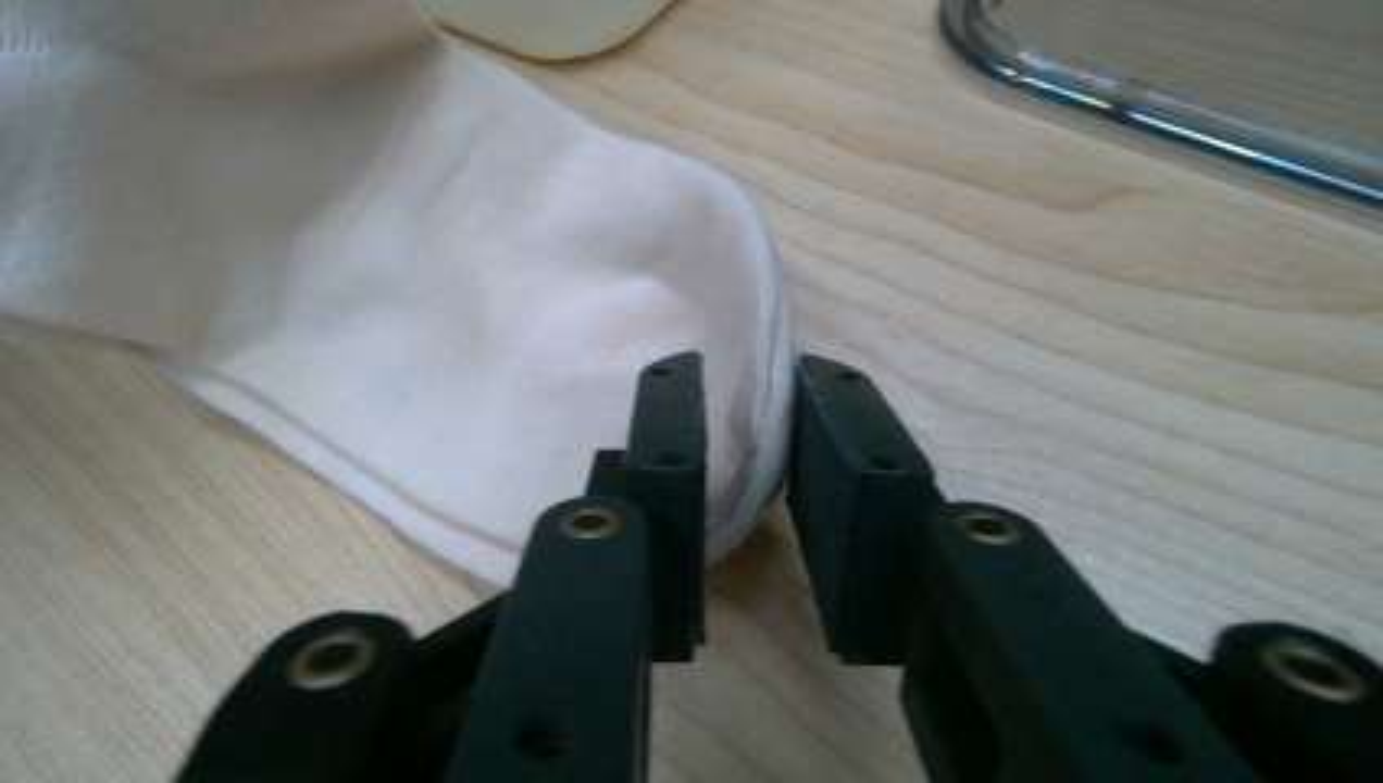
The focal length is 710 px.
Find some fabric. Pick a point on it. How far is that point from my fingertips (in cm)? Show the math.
Where the fingertips would meet: pixel (746, 432), depth ≈ 11.2 cm
Fabric: pixel (314, 210), depth ≈ 14.0 cm
Forward = object depth − fingertip depth = 14.0 − 11.2 = 2.8 cm
Right of the fingertips ≈ -8.3 cm
Down from the fingertips ≈ -4.2 cm
Distance = √(forward² + right² + down²) = √(2.8² + (-8.3)² + (-4.2)²) = 9.7 cm
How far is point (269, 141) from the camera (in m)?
0.127
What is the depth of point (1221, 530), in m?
0.109
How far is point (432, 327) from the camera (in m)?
0.134
